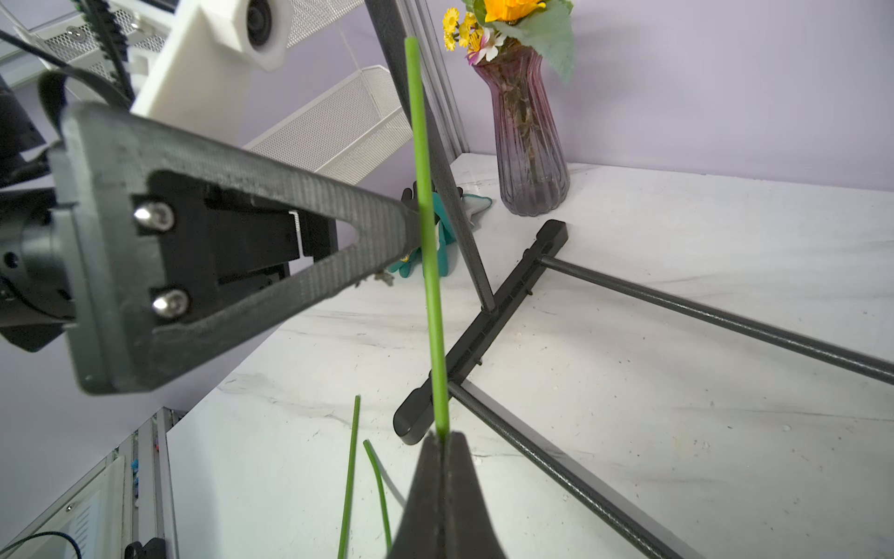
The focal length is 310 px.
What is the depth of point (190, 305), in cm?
8.3
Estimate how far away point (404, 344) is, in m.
0.408
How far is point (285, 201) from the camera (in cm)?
8.1
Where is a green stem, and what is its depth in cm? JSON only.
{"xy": [368, 445], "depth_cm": 33.6}
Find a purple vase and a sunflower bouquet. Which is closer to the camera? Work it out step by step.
Purple vase: at (535, 181), depth ≈ 44.3 cm
Sunflower bouquet: at (498, 24), depth ≈ 28.1 cm
Comparison: 28.1 < 44.3
Closer to the camera: sunflower bouquet
